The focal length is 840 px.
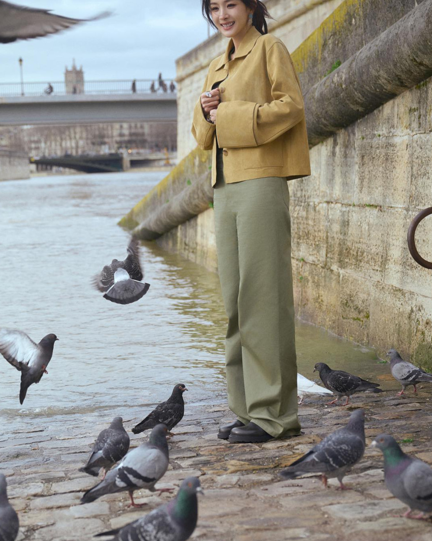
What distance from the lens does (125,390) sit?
21.1 feet

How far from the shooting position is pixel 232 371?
4.63 meters

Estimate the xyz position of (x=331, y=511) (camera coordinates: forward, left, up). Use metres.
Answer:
(3.35, -0.47, -0.97)

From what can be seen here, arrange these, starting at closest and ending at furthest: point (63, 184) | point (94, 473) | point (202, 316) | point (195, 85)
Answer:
point (94, 473) → point (202, 316) → point (195, 85) → point (63, 184)

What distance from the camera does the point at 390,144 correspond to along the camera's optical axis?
266 inches

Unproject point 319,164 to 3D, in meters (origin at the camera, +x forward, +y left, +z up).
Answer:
(8.40, -1.03, 1.05)

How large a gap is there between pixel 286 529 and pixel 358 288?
176 inches

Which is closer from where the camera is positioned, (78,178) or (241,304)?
(241,304)

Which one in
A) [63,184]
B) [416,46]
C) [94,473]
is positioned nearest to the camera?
[94,473]

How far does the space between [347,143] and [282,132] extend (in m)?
3.53

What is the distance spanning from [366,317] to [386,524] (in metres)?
4.22

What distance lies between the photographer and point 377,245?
23.1ft

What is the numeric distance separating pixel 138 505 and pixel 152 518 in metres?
0.79

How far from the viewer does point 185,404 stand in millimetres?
5863

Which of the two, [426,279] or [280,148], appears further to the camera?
[426,279]

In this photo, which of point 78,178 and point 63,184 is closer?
point 63,184

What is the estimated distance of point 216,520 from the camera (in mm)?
3307

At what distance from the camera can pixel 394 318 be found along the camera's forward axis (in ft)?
22.0

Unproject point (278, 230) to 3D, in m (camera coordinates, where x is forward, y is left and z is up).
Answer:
(4.38, -0.32, 0.21)

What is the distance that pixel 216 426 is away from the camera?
5136 mm

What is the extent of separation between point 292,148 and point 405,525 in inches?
80.8

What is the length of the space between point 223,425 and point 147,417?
1.67 feet

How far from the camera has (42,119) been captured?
43.6 m
